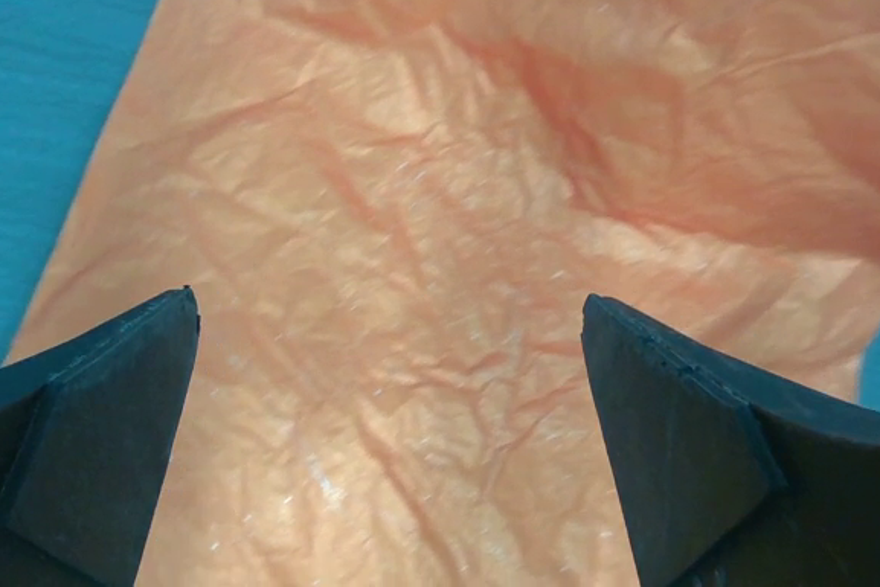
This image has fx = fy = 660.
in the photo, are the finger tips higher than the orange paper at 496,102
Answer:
No.
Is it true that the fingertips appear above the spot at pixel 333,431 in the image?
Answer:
Yes.
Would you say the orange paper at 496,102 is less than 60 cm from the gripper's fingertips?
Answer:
Yes.
